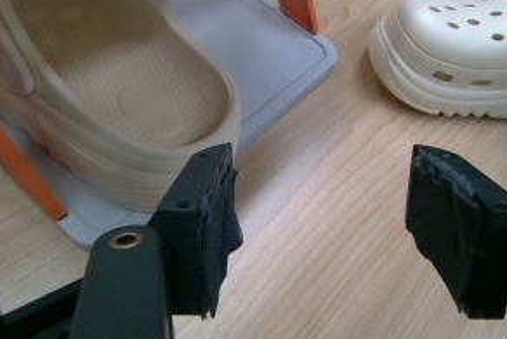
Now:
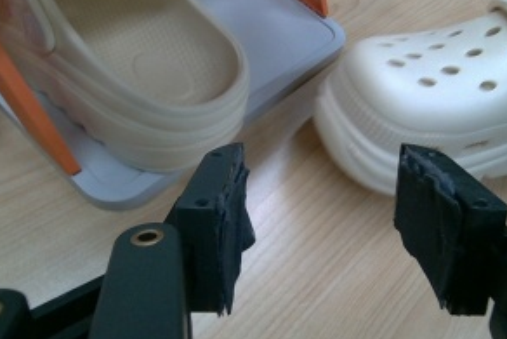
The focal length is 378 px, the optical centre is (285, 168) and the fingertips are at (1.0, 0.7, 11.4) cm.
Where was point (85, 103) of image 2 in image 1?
[67, 144]
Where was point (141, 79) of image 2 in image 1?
[127, 115]
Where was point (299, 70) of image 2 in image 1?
[292, 91]
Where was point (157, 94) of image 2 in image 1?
[144, 131]
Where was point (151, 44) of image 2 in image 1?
[137, 76]
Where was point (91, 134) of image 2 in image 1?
[76, 174]
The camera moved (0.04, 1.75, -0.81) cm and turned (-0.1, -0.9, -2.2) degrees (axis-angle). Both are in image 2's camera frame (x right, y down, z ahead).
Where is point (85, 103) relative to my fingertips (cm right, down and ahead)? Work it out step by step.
In image 1: (67, 144)
Lens distortion: small
Without the rotation = (67, 144) rotated by (0.1, 0.9, 2.2) degrees = (76, 135)
Shift in y = 135 − 103 = 32 px
Pixels from centre = 135 − 168 = -33 px
Depth = (focal length × move down − pixels from centre × move ahead) / shift = (378 × 1.75 − (-33) × (-0.81)) / 32 = (661.5 − 26.73) / 32 = 634.77 / 32 = 19.8 cm
Right of the camera = (x − centre x) × depth / focal length = (85 − 285) × 19.8 / 378 = -10.5 cm
Down from the camera = (y − centre y) × depth / focal length = (103 − 168) × 19.8 / 378 = -3.4 cm
From the fingertips = (right, down, depth) − fingertips = (-10.5, -3.4, 19.8) − (1.0, 0.7, 11.4) = (-11.5, -4.1, 8.4) cm
Between the fingers? no
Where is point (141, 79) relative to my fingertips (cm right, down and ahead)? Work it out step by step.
In image 1: (127, 115)
Lens distortion: small
Without the rotation = (127, 115) rotated by (0.1, 0.9, 2.2) degrees = (136, 109)
Shift in y = 109 − 79 = 30 px
Pixels from centre = 109 − 168 = -59 px
Depth = (focal length × move down − pixels from centre × move ahead) / shift = (378 × 1.75 − (-59) × (-0.81)) / 30 = (661.5 − 47.79) / 30 = 613.71 / 30 = 20.5 cm
Right of the camera = (x − centre x) × depth / focal length = (141 − 285) × 20.5 / 378 = -7.8 cm
Down from the camera = (y − centre y) × depth / focal length = (79 − 168) × 20.5 / 378 = -4.8 cm
From the fingertips = (right, down, depth) − fingertips = (-7.8, -4.8, 20.5) − (1.0, 0.7, 11.4) = (-8.8, -5.5, 9.1) cm
Between the fingers? no
